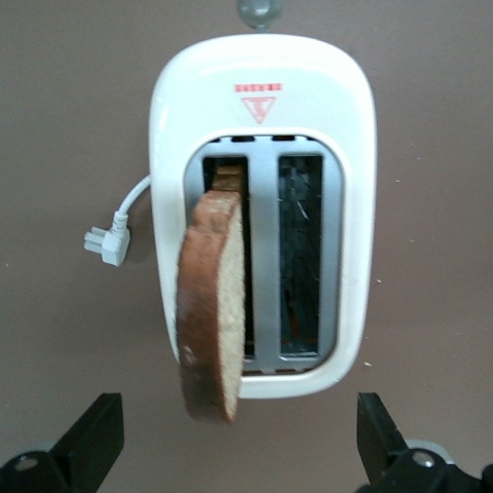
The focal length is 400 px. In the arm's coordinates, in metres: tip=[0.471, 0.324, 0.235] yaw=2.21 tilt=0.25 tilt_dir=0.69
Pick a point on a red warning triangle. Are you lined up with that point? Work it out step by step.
Red warning triangle: at (258, 105)
Going straight down, the gripper lands at: (246, 326)
Offset right in the picture ≈ 0.010 m
Offset up in the picture ≈ 0.116 m
Picture right, in the arm's axes = (cos(yaw), sin(yaw)) = (cos(2.21), sin(2.21)) = (-0.597, 0.803)
Picture up, in the arm's axes = (-sin(yaw), cos(yaw)) = (-0.803, -0.597)
Move = offset right × picture right + offset up × picture up = 0.010 × (-0.597, 0.803) + 0.116 × (-0.803, -0.597) = (-0.099, -0.061) m
Goal = tip + move = (0.471, 0.324) + (-0.099, -0.061) = (0.372, 0.263) m
Distance to move = √((-0.099)² + (-0.061)²) = 0.116 m
Lined up (within 0.02 m)? 0.116 ≥ 0.02, so no
